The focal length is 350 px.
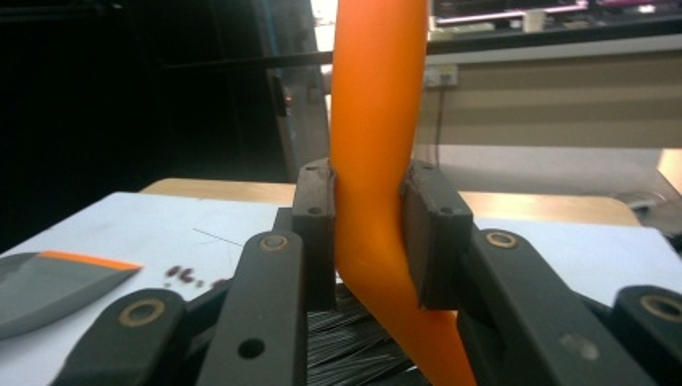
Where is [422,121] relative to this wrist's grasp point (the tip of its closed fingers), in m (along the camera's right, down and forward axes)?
(0.364, -0.331, 1.481)

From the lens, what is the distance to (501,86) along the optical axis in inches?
55.00

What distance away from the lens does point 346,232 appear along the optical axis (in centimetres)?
9.2

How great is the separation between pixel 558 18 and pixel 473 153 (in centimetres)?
61.9

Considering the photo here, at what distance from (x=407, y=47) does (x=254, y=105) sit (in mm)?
1608

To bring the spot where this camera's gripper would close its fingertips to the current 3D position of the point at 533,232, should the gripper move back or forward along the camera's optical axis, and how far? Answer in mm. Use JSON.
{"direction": "forward", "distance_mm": 276}

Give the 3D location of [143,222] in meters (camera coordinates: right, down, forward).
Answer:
(-0.295, 0.045, 0.523)

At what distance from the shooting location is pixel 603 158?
1.400 metres

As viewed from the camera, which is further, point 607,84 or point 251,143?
point 251,143

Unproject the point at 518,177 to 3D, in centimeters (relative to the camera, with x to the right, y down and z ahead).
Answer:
(78.9, -6.6, 154.2)

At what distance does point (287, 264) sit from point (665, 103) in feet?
5.430

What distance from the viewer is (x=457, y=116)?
151.9cm

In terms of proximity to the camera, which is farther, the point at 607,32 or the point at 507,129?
the point at 507,129

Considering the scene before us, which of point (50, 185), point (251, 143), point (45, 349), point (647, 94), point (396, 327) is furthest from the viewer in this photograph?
point (251, 143)

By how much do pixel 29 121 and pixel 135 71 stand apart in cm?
38.9

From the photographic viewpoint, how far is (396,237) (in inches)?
3.62

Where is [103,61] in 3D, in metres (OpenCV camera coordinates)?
(-0.832, -0.460, 1.219)

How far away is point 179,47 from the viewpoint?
1358mm

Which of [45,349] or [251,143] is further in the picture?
[251,143]

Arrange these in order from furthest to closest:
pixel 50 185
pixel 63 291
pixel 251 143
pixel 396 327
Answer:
pixel 251 143
pixel 50 185
pixel 63 291
pixel 396 327

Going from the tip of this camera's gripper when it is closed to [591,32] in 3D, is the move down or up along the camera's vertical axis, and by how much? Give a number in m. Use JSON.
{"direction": "up", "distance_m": 0.479}

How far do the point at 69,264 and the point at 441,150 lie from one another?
1.460 m

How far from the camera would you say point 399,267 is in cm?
9.0

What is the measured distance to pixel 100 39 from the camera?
1.199 metres

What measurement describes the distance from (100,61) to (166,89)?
0.730 ft

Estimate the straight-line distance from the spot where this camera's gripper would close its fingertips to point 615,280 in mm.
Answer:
317

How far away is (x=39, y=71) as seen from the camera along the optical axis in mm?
1062
